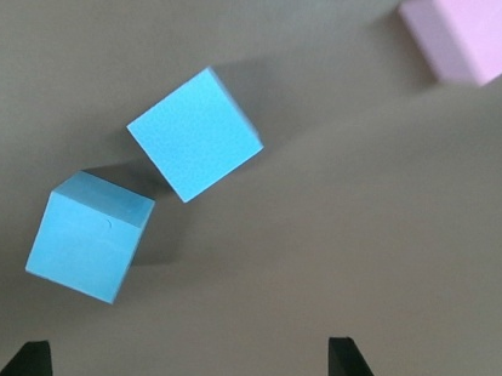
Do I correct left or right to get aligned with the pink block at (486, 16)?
Right, no doubt.

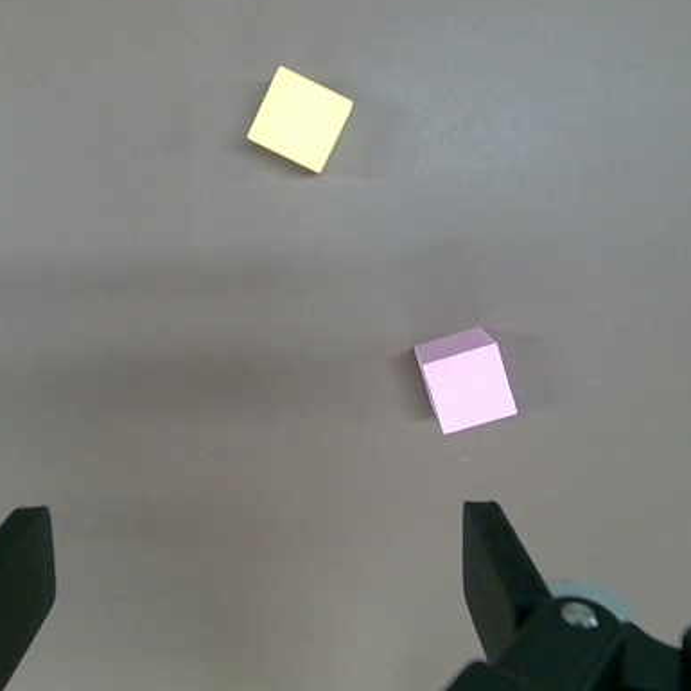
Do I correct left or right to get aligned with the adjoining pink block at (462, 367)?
Right, no doubt.

